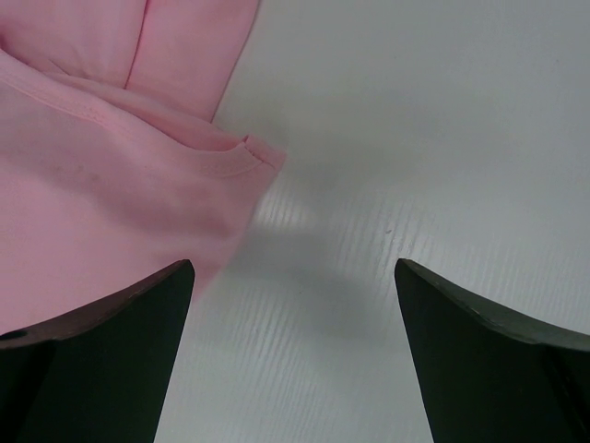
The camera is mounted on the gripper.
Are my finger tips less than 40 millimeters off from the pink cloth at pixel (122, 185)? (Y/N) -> N
